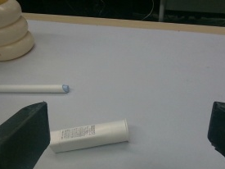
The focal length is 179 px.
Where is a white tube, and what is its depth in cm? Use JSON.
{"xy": [89, 134], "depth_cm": 19.2}
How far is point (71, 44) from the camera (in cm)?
38.9
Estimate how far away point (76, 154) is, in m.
0.200
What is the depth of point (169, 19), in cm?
178.4
